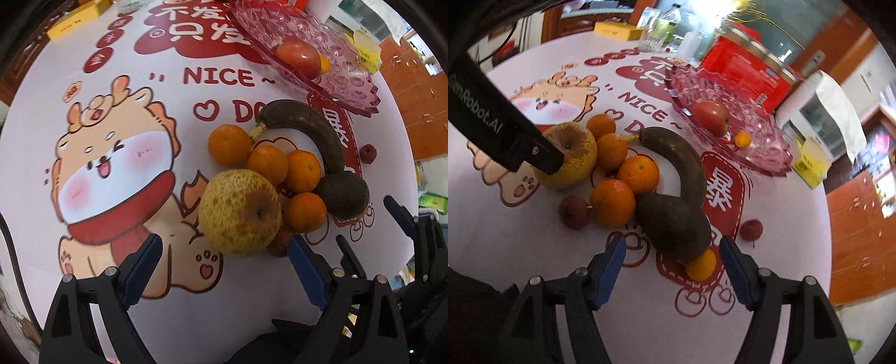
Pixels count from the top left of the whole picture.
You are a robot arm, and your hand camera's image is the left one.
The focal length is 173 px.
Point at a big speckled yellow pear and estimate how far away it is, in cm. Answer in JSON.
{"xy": [239, 212], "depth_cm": 11.3}
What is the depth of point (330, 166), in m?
0.19
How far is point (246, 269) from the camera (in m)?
0.17
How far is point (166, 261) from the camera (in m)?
0.15
